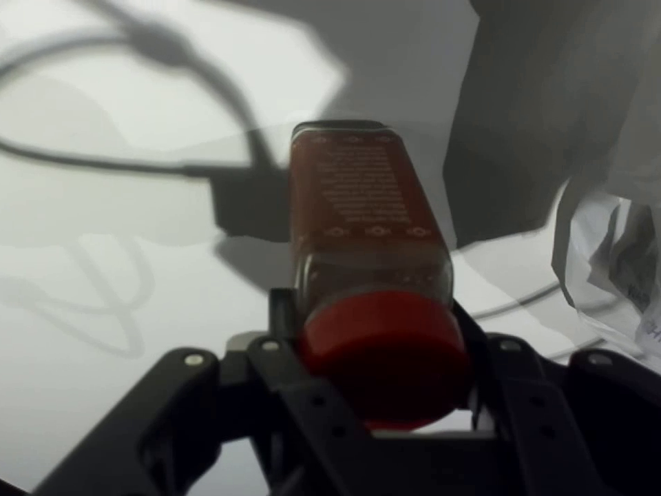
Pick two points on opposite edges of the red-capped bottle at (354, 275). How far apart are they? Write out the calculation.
Physical size ≈ 4.4 cm
Edges: (295, 279), (451, 269)
Apparent size = √((451 − 295)² + (279 − 269)²) = 156 px
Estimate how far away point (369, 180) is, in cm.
16.5
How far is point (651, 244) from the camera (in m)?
0.19
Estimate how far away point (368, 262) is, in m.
0.14
